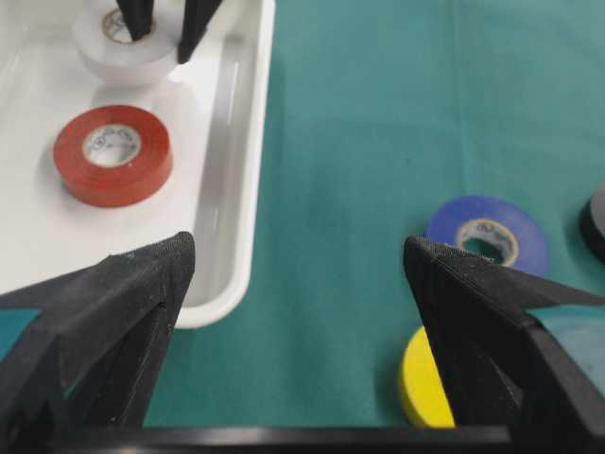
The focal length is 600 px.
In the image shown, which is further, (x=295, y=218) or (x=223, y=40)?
(x=223, y=40)

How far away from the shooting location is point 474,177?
419 mm

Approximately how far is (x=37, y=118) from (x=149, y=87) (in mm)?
83

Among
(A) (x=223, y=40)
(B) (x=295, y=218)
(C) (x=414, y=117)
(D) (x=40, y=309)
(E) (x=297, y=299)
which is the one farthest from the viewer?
(A) (x=223, y=40)

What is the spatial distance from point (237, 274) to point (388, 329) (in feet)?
0.322

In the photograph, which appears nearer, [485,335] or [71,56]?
[485,335]

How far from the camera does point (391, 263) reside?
0.378 metres

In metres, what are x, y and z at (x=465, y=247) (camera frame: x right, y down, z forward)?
(0.111, 0.015, 0.388)

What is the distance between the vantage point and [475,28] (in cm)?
50.7

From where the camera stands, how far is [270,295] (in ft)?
1.188

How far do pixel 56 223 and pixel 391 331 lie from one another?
0.220 meters

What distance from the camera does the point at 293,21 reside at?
0.502m

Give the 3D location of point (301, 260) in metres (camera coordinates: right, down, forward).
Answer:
(0.005, 0.023, 0.376)

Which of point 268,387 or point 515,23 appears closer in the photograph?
point 268,387

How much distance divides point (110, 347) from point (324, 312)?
0.841ft

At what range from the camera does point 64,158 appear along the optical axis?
385 mm

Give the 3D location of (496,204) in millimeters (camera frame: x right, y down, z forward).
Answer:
(130, -12, 385)

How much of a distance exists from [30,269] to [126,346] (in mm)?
259

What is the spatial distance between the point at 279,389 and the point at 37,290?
0.237 metres

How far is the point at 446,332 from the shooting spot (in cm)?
13.8

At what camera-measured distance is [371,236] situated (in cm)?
38.8

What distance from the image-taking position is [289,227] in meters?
0.389

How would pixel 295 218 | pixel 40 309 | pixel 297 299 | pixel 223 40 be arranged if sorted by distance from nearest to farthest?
1. pixel 40 309
2. pixel 297 299
3. pixel 295 218
4. pixel 223 40
